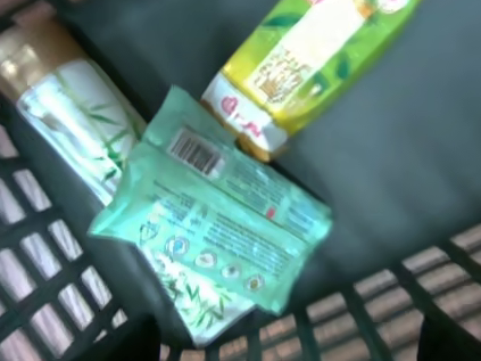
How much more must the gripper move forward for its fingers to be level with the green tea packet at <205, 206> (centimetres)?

11.0 centimetres

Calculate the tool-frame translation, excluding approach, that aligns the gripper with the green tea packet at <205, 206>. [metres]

left by 0.042 metres; down by 0.020 metres

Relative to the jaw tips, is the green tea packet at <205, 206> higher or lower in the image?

higher

